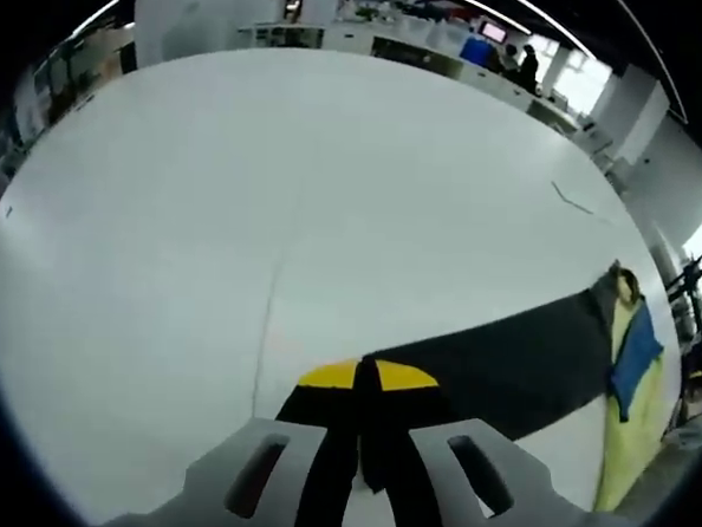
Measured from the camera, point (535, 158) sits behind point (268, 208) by 206 mm.
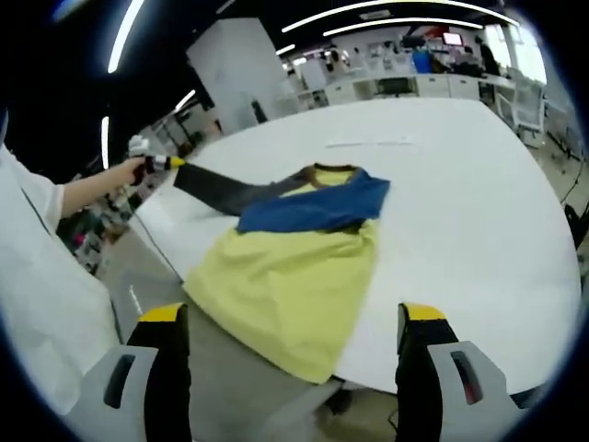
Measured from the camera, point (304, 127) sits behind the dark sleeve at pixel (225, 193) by 352 mm.
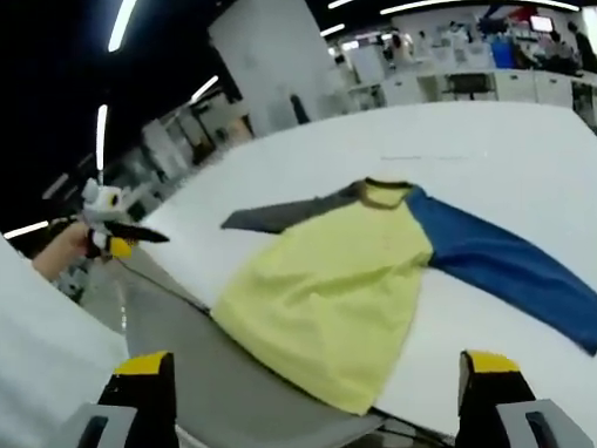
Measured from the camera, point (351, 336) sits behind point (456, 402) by 120 mm.
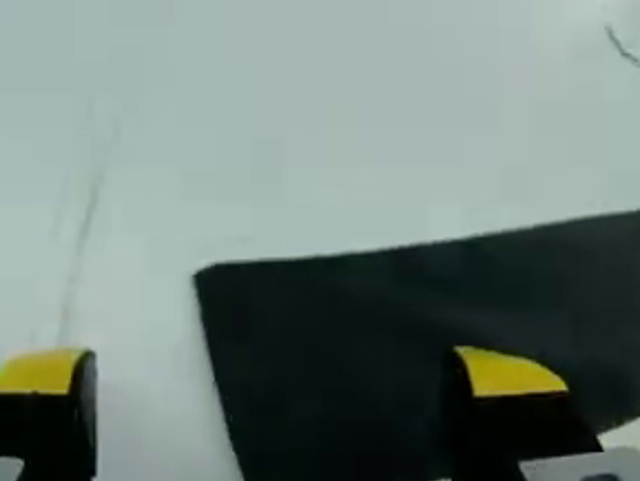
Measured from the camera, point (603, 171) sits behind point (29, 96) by 117 mm.
